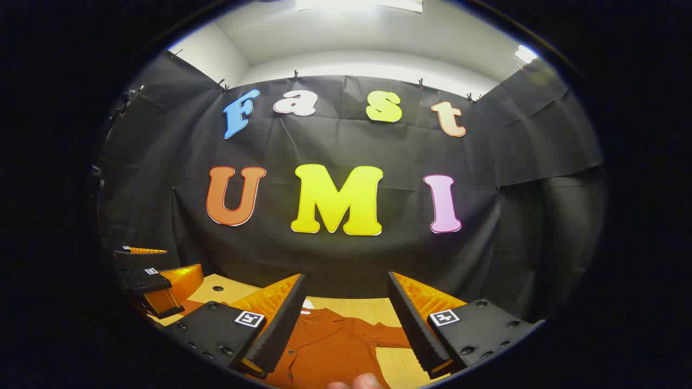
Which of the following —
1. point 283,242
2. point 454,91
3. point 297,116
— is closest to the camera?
point 283,242

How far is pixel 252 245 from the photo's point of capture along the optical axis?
63.1 centimetres

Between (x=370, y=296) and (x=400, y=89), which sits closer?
(x=370, y=296)

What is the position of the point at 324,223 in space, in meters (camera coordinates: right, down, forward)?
(-0.088, 0.107, 0.665)

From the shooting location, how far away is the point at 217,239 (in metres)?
0.62

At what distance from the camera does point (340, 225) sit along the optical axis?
66.5 centimetres

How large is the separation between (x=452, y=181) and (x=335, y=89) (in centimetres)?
82.9

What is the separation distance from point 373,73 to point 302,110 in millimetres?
582

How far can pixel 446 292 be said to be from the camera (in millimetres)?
658

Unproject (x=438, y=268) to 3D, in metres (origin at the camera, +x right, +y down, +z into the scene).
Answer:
(0.421, 0.364, 0.664)

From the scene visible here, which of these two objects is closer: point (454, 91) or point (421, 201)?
point (421, 201)

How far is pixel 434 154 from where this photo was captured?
30.03 inches

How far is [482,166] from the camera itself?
758 mm

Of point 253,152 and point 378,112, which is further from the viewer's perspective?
point 378,112

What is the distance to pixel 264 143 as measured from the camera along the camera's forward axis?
2.277 ft

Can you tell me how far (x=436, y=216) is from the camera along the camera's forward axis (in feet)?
2.25

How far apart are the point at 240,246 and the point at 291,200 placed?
330 millimetres

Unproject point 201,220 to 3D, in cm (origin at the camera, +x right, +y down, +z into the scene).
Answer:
(-70.5, 11.6, 61.8)

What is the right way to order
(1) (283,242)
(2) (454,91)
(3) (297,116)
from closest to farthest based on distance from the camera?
(1) (283,242) → (3) (297,116) → (2) (454,91)

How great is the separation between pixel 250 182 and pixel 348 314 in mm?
725

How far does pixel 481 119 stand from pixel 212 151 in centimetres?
170.4

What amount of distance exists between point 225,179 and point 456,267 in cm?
120.2

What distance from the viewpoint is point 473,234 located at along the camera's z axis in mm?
692
